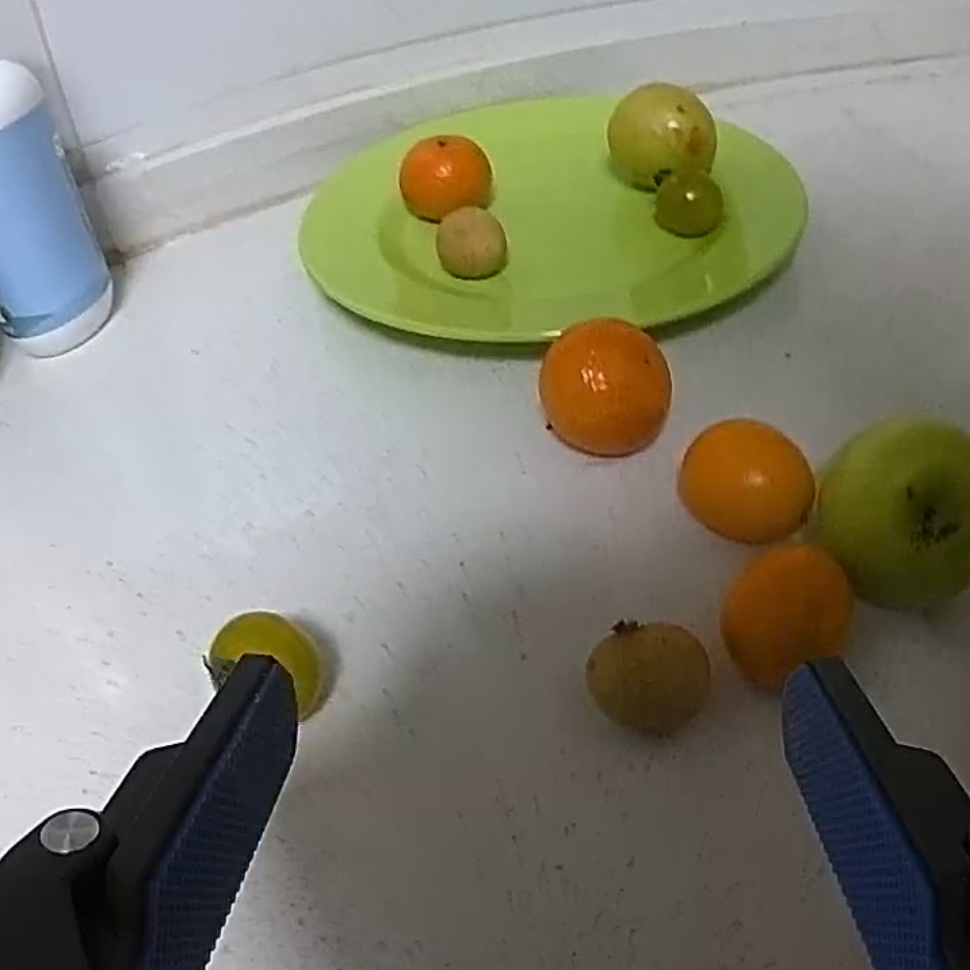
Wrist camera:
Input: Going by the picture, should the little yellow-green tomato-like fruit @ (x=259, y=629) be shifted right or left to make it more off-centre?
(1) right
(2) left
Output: (2) left
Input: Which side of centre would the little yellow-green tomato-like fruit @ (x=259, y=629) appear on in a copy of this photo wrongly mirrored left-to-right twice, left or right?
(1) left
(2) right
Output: (1) left
